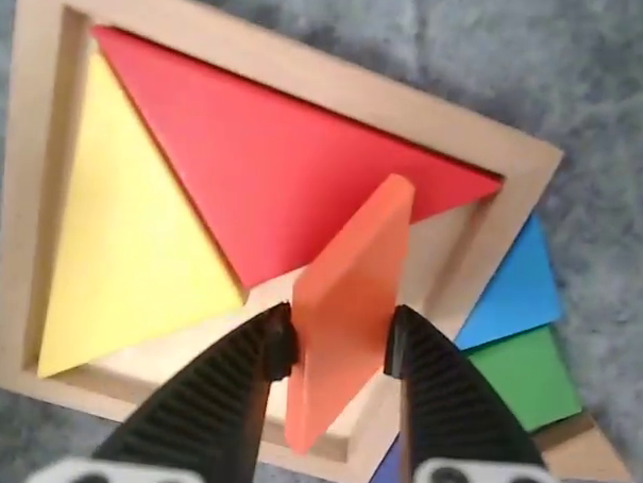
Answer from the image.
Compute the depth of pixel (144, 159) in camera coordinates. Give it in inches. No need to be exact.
Roughly 4 inches.
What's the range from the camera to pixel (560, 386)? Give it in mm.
It's about 138 millimeters away.
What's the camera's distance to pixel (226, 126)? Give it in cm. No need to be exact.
Somewhere near 11 centimeters.
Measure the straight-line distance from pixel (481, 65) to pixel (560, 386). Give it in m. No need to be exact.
Estimated: 0.09 meters.
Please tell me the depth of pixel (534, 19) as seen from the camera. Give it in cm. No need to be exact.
11 centimeters.
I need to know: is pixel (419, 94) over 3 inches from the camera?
Yes
